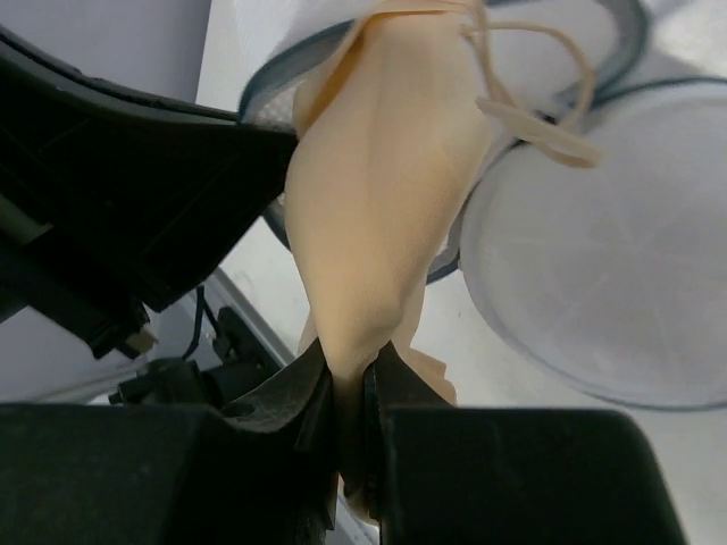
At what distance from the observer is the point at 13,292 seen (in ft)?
0.370

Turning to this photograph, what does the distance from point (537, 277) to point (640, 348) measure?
6.6 centimetres

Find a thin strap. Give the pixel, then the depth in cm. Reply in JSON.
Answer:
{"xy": [535, 80], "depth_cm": 25.3}

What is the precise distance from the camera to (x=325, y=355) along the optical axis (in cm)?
10.4

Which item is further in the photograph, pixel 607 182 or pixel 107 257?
pixel 607 182

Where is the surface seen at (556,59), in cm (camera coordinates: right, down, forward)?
(10.1, -11.6, 24.3)

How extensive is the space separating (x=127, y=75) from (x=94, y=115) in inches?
18.41

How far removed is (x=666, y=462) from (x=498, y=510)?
269 mm

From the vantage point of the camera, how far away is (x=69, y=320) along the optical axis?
0.124 meters

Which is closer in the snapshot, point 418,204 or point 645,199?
point 418,204

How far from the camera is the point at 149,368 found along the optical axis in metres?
0.412

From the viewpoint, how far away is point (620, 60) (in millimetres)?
224

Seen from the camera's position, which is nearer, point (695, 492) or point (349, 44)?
point (349, 44)

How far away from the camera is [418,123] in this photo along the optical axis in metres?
0.125

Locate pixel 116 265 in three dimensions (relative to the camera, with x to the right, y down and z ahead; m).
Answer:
(-0.077, -0.002, 0.134)

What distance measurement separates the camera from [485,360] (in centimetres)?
30.3

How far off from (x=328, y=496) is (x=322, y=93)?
0.383 feet

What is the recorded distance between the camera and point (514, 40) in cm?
25.6
